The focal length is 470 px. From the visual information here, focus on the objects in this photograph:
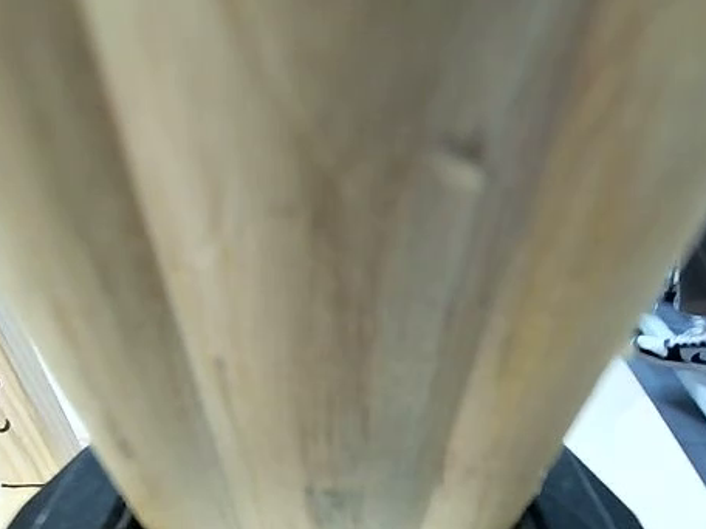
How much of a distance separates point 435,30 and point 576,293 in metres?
0.025

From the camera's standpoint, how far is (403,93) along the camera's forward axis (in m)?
0.034

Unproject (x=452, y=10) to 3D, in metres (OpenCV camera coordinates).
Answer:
(0.006, -0.016, 0.032)

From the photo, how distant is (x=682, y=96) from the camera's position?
3.6cm

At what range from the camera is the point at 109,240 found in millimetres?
38

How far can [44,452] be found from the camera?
0.223 metres

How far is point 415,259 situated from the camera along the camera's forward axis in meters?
0.039

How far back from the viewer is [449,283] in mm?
40

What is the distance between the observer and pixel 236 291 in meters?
0.039

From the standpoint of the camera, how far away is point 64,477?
0.061m

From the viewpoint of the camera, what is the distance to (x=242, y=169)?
3.5 cm

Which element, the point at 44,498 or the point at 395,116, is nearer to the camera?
the point at 395,116

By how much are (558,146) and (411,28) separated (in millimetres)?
14

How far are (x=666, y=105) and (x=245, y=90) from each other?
0.097 feet

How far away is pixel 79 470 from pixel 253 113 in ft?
0.185

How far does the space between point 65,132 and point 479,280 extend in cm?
3.3

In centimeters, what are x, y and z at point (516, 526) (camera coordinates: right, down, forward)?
(2.1, 3.4, 5.8)

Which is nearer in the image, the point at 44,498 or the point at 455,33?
the point at 455,33

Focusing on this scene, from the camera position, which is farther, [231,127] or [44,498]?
[44,498]

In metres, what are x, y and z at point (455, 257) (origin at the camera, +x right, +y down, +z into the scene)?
(0.008, 0.000, 0.039)

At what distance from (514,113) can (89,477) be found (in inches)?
2.61
